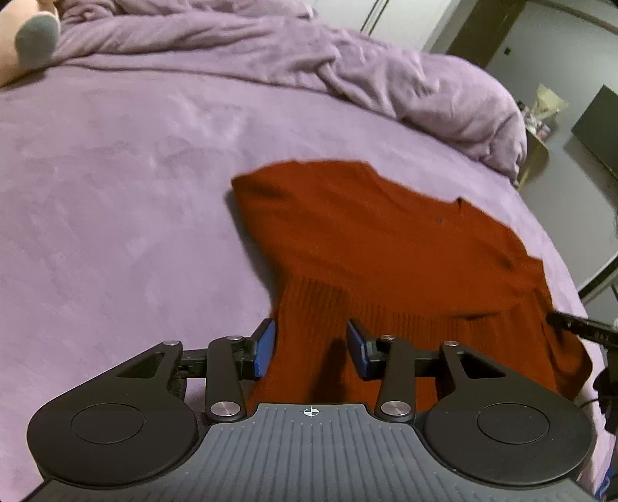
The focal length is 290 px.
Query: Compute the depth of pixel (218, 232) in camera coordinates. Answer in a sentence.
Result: The estimated depth of pixel (218, 232) from the camera is 22.9 cm.
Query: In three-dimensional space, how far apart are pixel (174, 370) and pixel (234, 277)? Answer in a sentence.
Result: The straight-line distance between pixel (174, 370) and pixel (234, 277) is 13.3 cm.
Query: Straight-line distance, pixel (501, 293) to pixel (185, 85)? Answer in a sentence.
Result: Measured point to point, pixel (501, 293) and pixel (185, 85) are 54.7 cm apart.
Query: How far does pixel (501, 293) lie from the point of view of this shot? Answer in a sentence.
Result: The camera's distance to pixel (501, 293) comes out to 29.2 cm.
